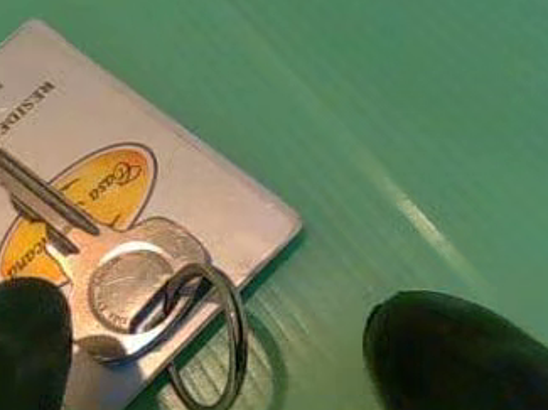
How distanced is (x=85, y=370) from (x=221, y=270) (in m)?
0.029

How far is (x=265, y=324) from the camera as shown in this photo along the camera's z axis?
0.379 feet

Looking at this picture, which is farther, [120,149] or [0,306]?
[120,149]

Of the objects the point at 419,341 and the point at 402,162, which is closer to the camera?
the point at 419,341

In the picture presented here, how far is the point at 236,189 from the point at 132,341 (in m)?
0.032

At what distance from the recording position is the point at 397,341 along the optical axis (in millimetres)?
97

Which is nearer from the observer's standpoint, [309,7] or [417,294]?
[417,294]

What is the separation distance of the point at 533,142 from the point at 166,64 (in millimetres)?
71

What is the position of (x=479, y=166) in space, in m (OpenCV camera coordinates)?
(0.034, -0.006, 0.123)

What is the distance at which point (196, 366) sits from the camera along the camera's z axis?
0.114 meters

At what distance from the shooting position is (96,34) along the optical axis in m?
0.149

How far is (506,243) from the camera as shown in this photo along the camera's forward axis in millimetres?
117

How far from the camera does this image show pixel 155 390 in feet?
0.367

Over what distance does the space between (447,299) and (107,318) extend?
0.055 metres

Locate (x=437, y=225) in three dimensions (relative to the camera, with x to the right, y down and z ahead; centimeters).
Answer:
(2.7, 0.4, 11.9)

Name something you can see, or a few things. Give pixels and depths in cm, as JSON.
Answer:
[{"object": "white card", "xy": [80, 194], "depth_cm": 12.7}, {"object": "silver key", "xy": [108, 272], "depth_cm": 11.8}]

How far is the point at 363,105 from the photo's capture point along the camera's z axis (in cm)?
13.1

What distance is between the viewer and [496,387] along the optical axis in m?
0.077
